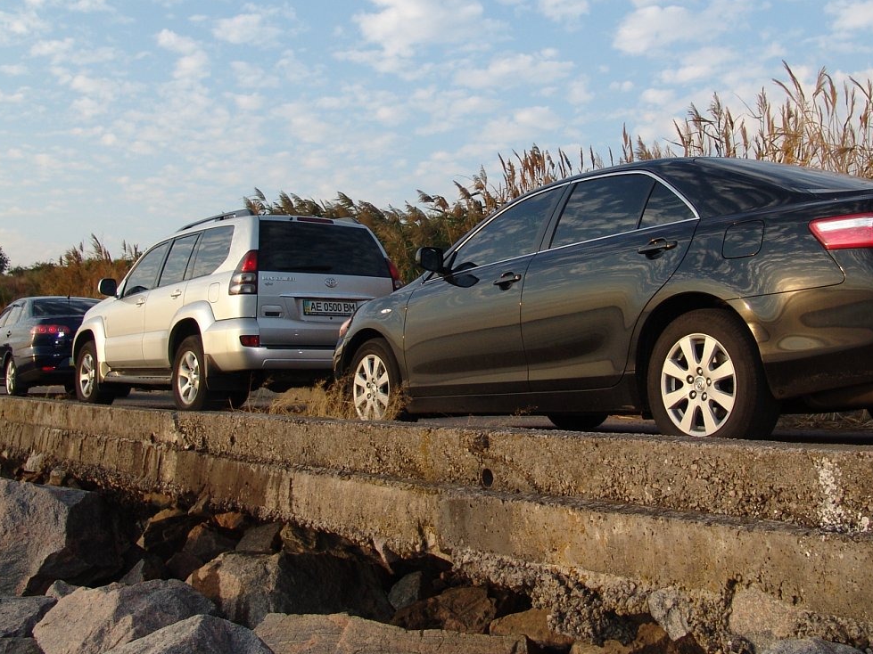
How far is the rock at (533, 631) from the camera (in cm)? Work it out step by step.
Edge pixels: (493, 620), (572, 643)
Actual span ≈ 30.8 cm
Apparent span = √((572 - 493)² + (643 - 620)²) = 82 px
Focal length ≈ 1020 px
Depth = focal length × actual span / apparent span = 1020 × 30.8 / 82 = 383.1 cm
